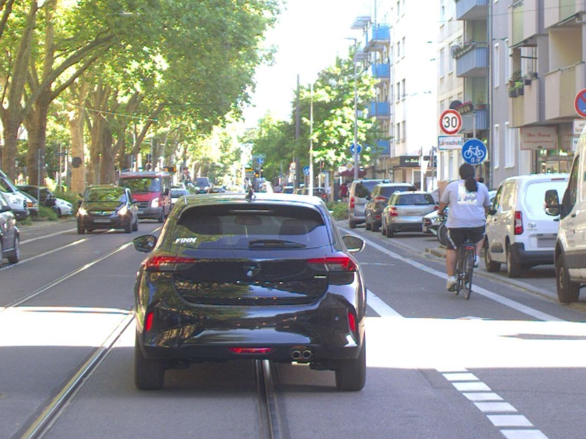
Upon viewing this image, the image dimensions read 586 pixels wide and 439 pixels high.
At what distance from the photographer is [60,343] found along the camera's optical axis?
17506 millimetres

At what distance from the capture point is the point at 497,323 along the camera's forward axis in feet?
68.4

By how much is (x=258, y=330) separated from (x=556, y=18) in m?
47.3

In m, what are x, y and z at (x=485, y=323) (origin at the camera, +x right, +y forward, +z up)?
(2.17, 20.80, -1.17)

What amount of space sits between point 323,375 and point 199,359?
0.93m

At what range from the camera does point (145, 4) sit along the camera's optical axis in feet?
242

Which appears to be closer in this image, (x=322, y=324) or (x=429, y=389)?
(x=322, y=324)

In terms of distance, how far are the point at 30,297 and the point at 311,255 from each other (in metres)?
12.2

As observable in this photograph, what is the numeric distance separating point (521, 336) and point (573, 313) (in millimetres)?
4297

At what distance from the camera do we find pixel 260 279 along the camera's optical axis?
41.8 feet

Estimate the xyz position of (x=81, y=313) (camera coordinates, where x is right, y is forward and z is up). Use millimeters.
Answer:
(-2440, 21338, -1083)

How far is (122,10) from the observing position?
241 feet

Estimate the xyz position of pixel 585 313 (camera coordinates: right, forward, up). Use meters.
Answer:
(3.65, 23.01, -1.17)

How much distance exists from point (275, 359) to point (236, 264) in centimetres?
71

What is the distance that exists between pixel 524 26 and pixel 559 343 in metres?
56.5

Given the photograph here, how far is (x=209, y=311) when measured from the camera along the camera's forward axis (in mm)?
12618

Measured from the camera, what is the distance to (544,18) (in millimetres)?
60092

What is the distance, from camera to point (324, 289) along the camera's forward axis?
12.7 m

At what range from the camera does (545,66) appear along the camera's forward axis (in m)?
68.1

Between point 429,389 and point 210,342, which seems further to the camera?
point 429,389

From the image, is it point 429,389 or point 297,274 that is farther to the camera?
point 429,389
